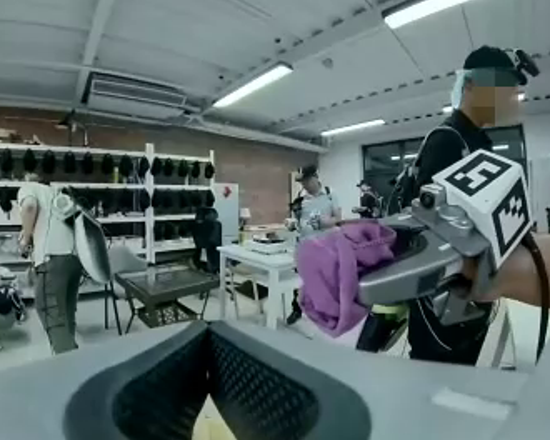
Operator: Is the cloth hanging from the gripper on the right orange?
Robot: No, the cloth in that gripper is purple.
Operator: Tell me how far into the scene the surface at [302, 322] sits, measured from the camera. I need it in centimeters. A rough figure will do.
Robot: 256 cm
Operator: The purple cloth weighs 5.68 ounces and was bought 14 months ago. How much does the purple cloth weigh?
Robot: 5.68 ounces
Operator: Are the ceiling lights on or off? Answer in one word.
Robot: On
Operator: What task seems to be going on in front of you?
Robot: Someone seems to be handling a piece of cloth with a hand-held gripper.
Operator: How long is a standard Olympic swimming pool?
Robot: A standard Olympic swimming pool is 50 metres long.
